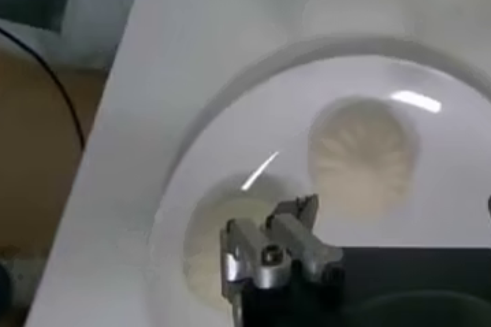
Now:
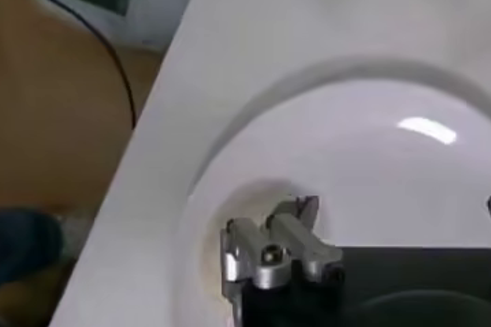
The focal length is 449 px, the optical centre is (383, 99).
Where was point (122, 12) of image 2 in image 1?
[56, 29]
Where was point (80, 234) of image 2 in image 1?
[31, 277]
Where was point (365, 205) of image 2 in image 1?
[349, 190]
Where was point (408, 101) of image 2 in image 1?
[382, 74]
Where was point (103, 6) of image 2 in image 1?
[32, 24]
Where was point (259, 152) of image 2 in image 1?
[229, 146]
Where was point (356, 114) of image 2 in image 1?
[329, 95]
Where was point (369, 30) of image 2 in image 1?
[333, 8]
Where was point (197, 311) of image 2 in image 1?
[179, 326]
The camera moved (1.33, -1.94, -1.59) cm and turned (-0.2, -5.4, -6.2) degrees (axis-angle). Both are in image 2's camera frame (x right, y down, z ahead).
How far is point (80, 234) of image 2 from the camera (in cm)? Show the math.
Match in image 1: (31, 277)
Lens distortion: too large to triangulate
Depth by eye ≈ 106.5 cm
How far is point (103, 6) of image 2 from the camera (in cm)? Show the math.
Match in image 1: (32, 24)
Lens distortion: small
Corrected for the turn = (32, 24) rotated by (0.2, 5.4, 6.2) degrees = (105, -6)
Parallax in y = -6 - 6 = -12 px
Pixels from centre = -6 - 99 = -105 px
Depth = (focal length · move down - pixels from centre · move ahead) / parallax = (449 · (-1.94) - (-105) · (-1.59)) / (-12) = (-871.06 - 166.95) / (-12) = -1038.01 / (-12) = 86.5 cm
